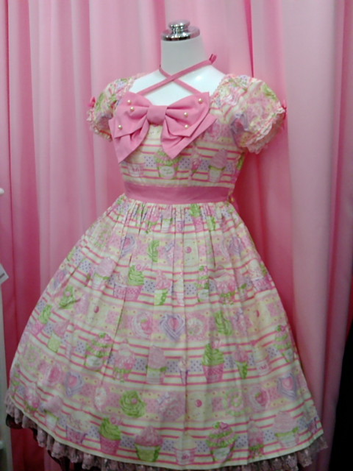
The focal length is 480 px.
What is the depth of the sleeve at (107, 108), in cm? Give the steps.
Endpoints: (130, 77), (104, 137)
Physical span ≈ 17.8 cm
Span in pixels = √((130 − 104)² + (137 − 77)²) = 65 px
Depth = focal length × physical span ÷ span in pixels = 480 × 17.8 ÷ 65 = 131.4 cm
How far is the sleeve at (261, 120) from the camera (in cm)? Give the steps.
Endpoints: (256, 79), (256, 153)
Physical span ≈ 17.4 cm
Span in pixels = 153 − 79 = 74 px
Depth = focal length × physical span ÷ span in pixels = 480 × 17.4 ÷ 74 = 112.9 cm
